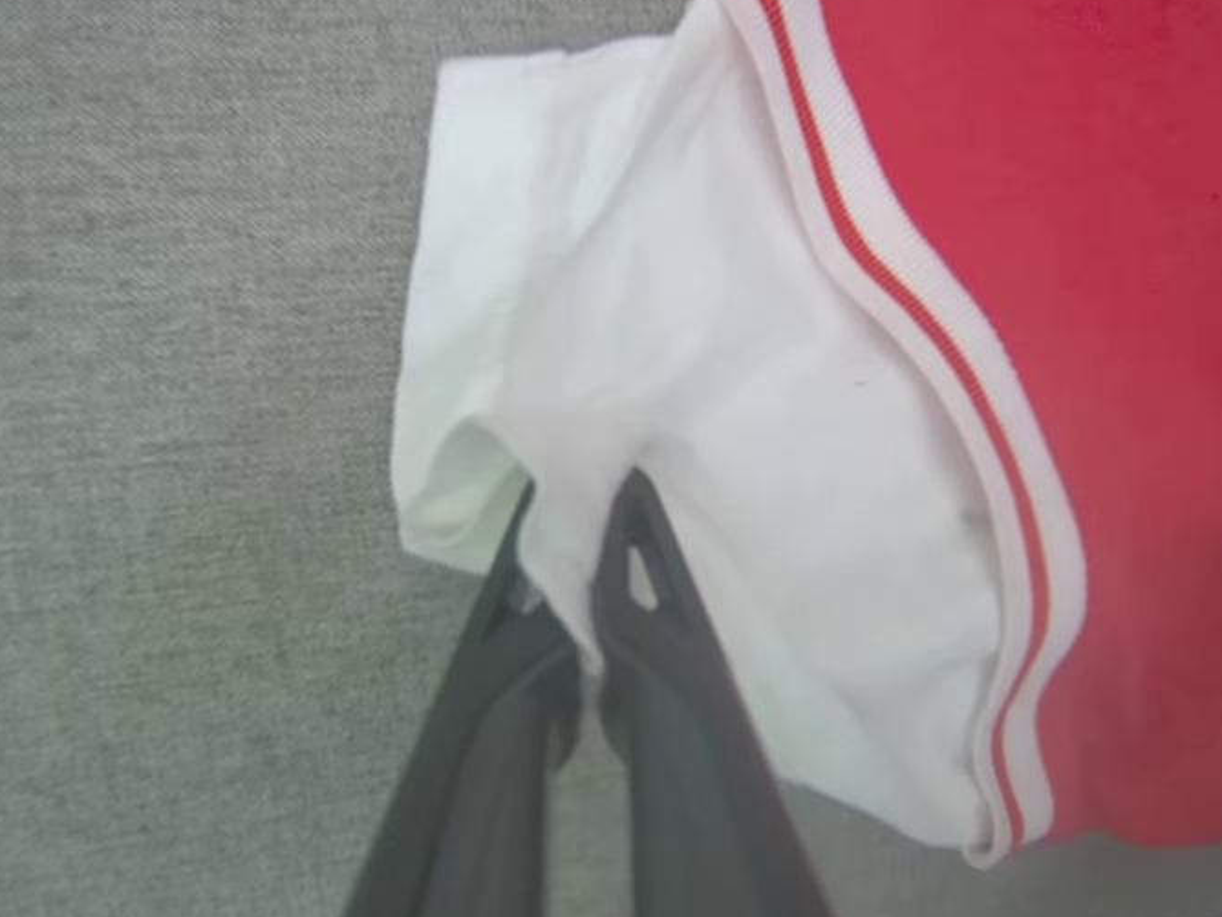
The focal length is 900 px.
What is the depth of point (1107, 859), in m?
0.160
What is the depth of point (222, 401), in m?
0.128
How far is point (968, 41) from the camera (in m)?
0.153
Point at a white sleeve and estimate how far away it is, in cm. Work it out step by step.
Location: (653, 330)
Opposite edges: (448, 62), (847, 803)
Span in the image = √((847 − 448)² + (803 − 62)²) = 842 px
True span ≈ 12.7 cm
Distance from the camera = focal length × true span ÷ span in the image = 900 × 12.7 ÷ 842 = 13.6 cm
